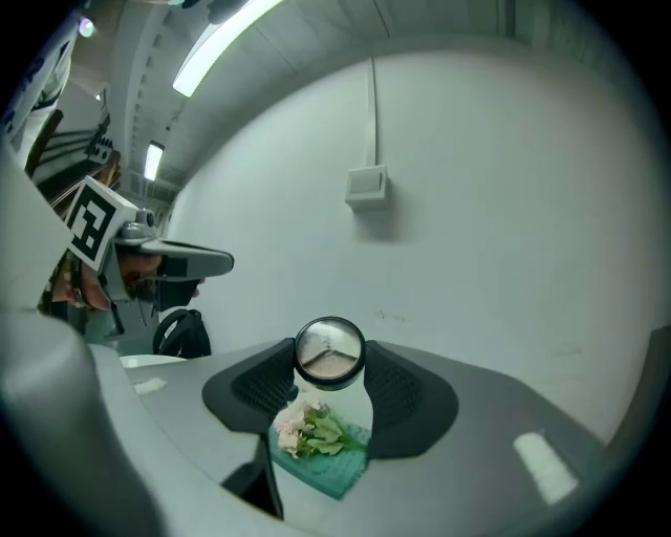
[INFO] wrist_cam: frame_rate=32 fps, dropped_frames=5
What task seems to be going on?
Someone seems to be using hand-held grippers to pick up or move a small round item with a dark rim.
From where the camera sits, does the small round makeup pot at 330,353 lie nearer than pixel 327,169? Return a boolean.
True
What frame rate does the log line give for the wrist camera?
32 fps
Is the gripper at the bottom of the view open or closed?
Closed on something
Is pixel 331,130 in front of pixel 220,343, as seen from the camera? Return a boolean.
True
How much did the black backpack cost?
I can't tell the backpack's price from a photo.
